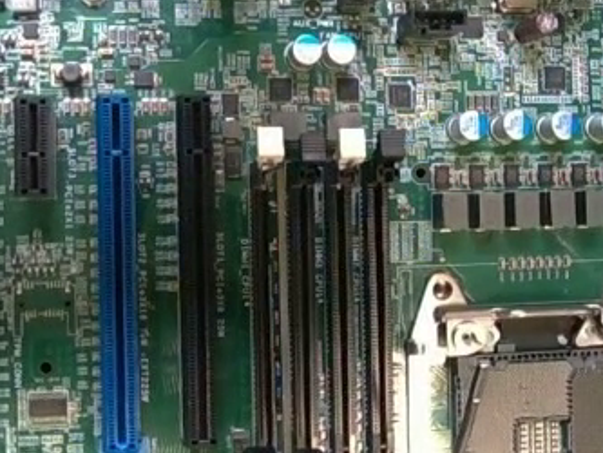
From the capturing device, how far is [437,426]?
0.663 ft

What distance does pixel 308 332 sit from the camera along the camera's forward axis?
0.19 metres

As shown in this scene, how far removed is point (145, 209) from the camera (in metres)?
0.18

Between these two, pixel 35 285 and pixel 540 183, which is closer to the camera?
pixel 35 285

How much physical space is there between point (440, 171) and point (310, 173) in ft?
0.13

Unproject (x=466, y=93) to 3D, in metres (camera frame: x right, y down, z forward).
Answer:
(0.046, -0.037, 0.204)

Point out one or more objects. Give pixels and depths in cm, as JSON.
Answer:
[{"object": "processor socket", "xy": [545, 428], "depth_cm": 20.9}]

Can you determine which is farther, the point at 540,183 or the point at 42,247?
the point at 540,183

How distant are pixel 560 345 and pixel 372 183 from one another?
7.2 centimetres

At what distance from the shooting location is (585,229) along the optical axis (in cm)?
21.1

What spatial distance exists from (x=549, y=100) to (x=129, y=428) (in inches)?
5.76

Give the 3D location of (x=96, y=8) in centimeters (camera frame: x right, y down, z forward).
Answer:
(-5.4, -5.8, 18.2)

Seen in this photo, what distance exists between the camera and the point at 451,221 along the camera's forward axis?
7.81 inches

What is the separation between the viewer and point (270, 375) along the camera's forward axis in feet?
0.63

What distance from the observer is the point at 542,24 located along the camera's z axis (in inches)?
7.72

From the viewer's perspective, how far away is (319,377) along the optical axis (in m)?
0.19

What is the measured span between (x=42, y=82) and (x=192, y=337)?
0.254ft
